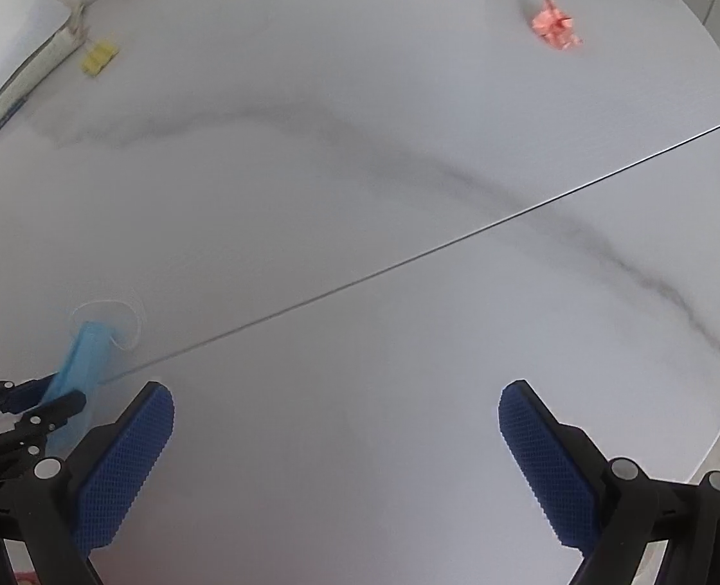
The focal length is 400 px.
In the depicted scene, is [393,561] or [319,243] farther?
[319,243]

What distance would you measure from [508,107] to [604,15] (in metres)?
0.22

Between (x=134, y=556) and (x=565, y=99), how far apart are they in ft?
1.58

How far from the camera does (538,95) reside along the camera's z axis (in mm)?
268

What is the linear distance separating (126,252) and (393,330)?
0.720ft

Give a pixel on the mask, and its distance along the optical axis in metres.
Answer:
(78, 358), 0.230 metres

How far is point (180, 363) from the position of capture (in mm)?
245

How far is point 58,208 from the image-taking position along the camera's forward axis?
31.5cm

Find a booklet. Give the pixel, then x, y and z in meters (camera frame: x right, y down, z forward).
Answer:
[27, 76], at (-0.538, -0.349, 0.400)

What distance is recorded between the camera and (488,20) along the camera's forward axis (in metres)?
0.30

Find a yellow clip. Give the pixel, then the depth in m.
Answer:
[98,56], 0.378 m

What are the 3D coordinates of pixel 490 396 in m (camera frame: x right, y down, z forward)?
(0.075, 0.060, 0.213)

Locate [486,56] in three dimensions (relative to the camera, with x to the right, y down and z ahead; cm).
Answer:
(11.3, -20.2, 28.7)

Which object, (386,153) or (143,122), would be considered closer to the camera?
(386,153)

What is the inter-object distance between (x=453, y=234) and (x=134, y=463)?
21.6cm

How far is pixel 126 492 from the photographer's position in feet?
0.24

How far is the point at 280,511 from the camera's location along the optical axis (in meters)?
0.21

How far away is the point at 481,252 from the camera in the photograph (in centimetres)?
23.8

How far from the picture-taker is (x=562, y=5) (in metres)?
0.30

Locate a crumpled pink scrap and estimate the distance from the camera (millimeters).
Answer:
(555, 22), 269 millimeters

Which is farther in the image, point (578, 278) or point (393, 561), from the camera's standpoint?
point (578, 278)
